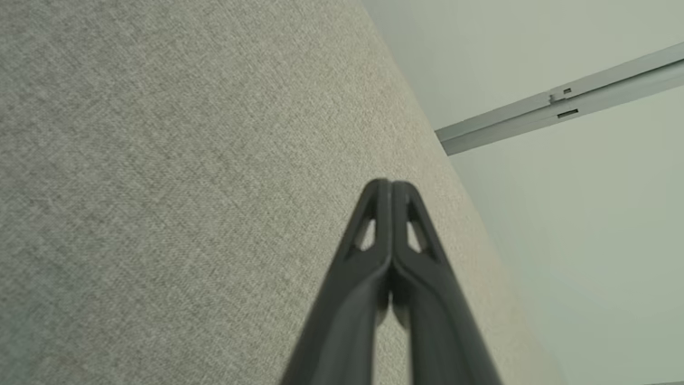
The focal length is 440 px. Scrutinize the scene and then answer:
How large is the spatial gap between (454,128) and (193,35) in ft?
1.827

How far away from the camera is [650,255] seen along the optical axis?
0.757 m

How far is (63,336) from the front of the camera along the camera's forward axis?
0.121 m

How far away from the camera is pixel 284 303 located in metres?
0.183

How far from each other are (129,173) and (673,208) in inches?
32.16

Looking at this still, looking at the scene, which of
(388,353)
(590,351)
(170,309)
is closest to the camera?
(170,309)

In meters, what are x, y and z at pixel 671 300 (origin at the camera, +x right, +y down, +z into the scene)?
(0.645, 0.214, 0.820)

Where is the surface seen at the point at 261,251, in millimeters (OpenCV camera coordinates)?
(-32, 24, 180)

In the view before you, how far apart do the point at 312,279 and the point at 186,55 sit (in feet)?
0.349

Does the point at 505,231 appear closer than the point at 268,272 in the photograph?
No

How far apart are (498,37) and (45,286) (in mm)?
583

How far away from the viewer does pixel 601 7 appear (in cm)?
51.8

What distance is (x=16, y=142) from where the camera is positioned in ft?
0.394

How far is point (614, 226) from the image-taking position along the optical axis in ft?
2.405

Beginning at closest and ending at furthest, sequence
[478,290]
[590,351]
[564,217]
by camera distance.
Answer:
[478,290]
[564,217]
[590,351]

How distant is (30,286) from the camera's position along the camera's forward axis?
11.7 centimetres

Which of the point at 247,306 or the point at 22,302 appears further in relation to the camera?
the point at 247,306

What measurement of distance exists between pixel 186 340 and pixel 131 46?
10.0cm

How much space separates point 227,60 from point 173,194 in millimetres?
68

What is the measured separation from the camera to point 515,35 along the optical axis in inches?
22.26

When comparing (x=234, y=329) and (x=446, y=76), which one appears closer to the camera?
(x=234, y=329)

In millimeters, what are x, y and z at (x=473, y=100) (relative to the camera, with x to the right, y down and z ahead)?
(195, -136, 642)

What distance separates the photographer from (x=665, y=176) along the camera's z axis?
0.651 metres
